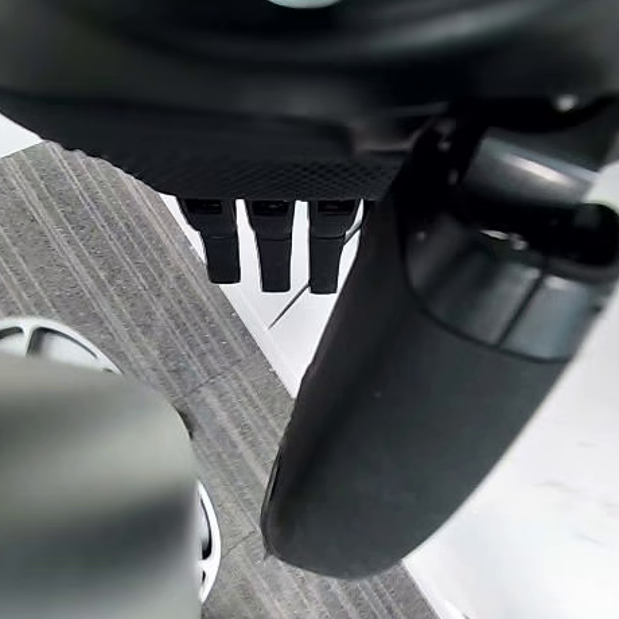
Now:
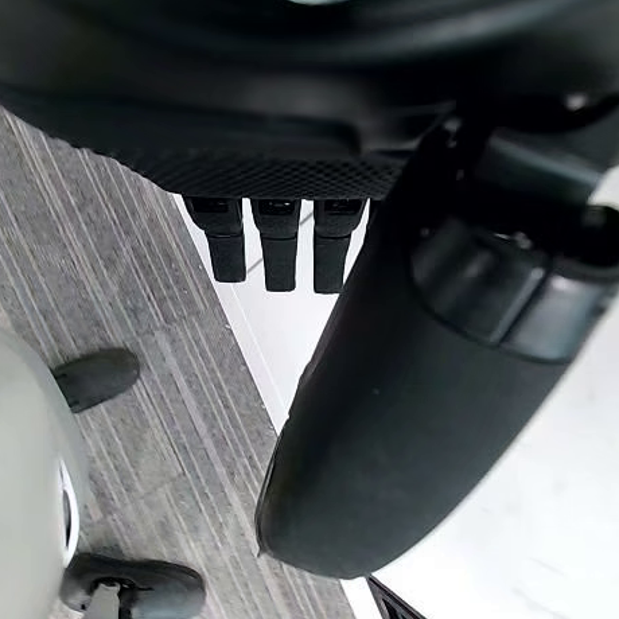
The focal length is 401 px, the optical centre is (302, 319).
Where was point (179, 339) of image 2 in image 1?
[226, 392]
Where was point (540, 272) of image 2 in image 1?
on the gripper
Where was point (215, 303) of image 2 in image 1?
[254, 348]
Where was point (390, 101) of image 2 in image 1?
on the gripper
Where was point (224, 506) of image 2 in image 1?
hidden
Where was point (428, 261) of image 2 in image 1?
on the gripper
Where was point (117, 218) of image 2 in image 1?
[146, 283]
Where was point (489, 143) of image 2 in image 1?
on the gripper
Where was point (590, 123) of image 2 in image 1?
on the gripper
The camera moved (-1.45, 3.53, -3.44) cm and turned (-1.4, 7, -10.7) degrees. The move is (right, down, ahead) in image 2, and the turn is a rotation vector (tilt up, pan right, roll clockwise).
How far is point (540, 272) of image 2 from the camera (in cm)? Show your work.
Same point in image 1: it moves with the camera, so can't triangulate
Estimated depth ≈ 3.8 cm
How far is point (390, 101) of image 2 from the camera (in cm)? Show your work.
Same point in image 1: it moves with the camera, so can't triangulate
Estimated depth ≈ 4.6 cm
